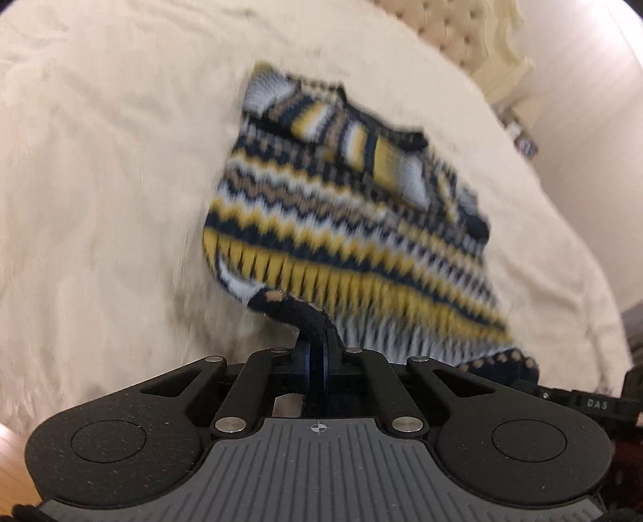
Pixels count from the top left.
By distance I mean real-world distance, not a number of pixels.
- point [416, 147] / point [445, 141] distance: 0.174 m
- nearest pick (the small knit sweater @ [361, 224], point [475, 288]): the small knit sweater @ [361, 224]
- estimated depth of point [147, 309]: 0.169 m
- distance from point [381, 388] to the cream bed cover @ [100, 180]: 0.239 m
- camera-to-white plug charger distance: not in frame
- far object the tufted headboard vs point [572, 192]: point [572, 192]
